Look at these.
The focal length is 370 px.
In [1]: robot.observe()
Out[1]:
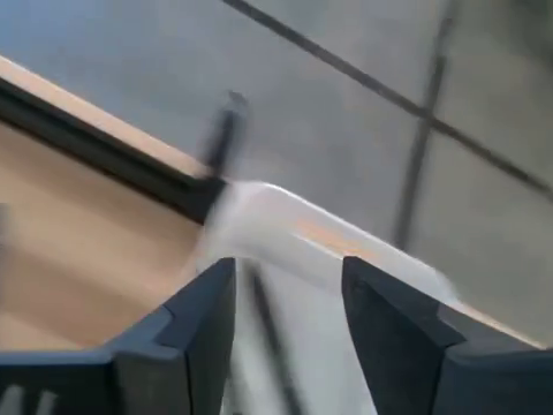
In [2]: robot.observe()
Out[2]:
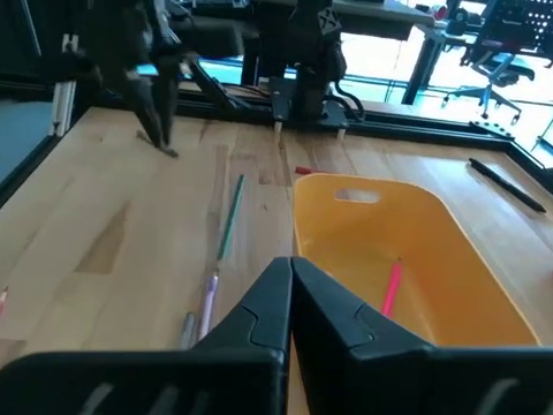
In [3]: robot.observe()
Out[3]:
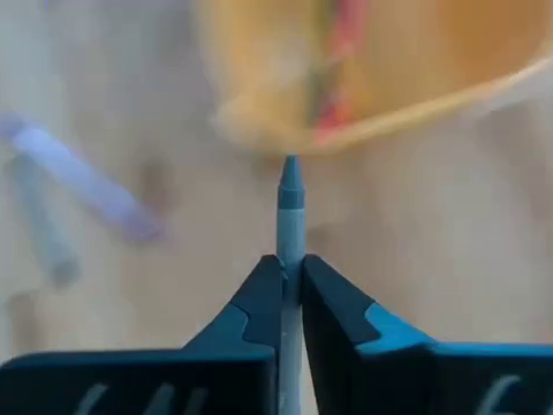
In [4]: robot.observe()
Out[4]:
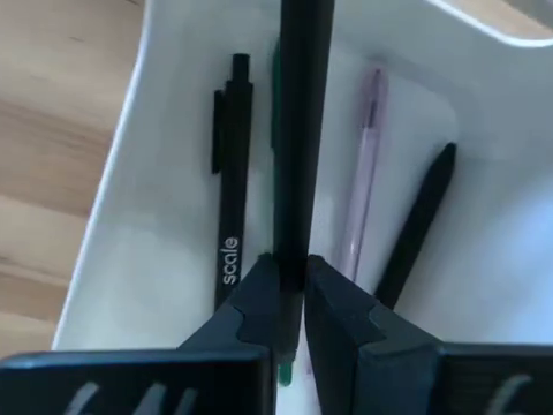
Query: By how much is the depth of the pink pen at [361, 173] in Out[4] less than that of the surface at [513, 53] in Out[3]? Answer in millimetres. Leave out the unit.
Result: 67
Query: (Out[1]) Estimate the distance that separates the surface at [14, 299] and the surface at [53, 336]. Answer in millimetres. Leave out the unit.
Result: 30
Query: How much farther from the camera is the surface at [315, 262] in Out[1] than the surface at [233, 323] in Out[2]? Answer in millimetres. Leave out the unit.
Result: 204
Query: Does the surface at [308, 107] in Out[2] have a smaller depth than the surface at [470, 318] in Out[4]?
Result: no
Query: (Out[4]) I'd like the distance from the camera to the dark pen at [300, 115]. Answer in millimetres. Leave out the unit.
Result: 88
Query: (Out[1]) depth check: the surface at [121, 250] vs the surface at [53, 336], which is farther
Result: surface at [121, 250]
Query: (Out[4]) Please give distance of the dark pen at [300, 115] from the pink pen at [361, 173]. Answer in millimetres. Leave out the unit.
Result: 74
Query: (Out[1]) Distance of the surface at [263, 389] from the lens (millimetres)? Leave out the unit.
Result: 228
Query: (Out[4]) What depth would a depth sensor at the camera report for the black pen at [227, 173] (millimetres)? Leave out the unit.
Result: 144
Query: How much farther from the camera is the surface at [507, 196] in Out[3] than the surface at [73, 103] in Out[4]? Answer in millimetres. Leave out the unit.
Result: 88
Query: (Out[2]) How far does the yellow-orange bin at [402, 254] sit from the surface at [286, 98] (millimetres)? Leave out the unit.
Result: 379
